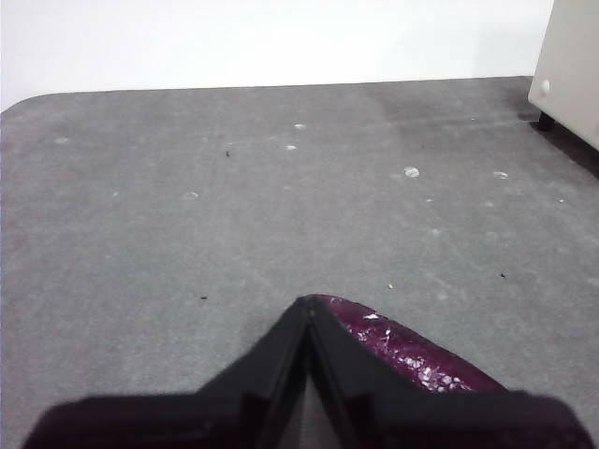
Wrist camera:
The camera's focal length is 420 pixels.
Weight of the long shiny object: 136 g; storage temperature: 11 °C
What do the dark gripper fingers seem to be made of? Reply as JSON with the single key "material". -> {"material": "plastic"}
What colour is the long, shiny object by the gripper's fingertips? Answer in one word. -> Purple
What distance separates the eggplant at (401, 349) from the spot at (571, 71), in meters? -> 0.420
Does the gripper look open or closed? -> Closed, or nearly closed
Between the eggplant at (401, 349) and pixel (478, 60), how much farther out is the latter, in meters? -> 0.528
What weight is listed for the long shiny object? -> 136 g
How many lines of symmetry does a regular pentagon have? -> Five lines
